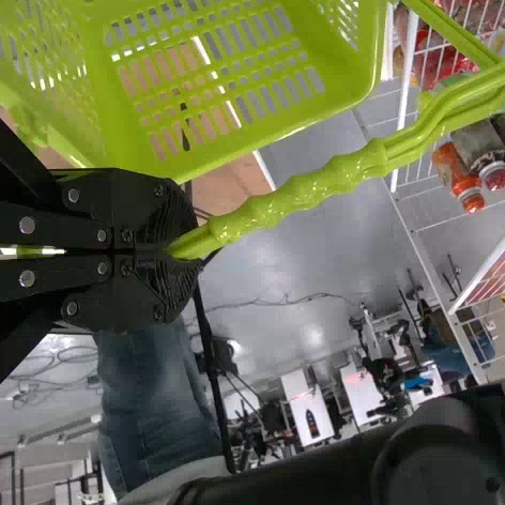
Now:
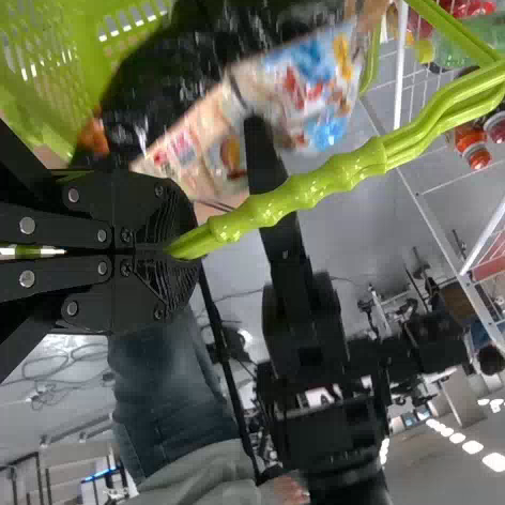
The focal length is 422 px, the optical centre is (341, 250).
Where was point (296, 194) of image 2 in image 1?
moved
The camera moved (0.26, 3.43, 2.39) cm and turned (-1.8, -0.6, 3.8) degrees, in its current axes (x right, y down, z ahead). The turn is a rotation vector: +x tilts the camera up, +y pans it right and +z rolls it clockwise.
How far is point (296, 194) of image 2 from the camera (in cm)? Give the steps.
In image 1: it moved, so can't triangulate
Depth ≈ 17.4 cm
